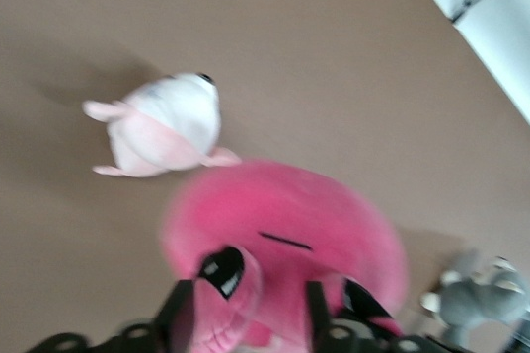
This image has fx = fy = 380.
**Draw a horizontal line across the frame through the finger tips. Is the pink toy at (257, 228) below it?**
No.

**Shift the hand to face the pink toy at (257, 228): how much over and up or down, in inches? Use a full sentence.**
In the wrist camera view, aligning the jaws with the pink toy at (257, 228) takes a move of 0.1 inches to the right and 1.0 inches up.

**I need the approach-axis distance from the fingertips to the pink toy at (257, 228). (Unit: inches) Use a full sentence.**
The gripper's remaining advance to be level with the pink toy at (257, 228) is 2.0 inches.

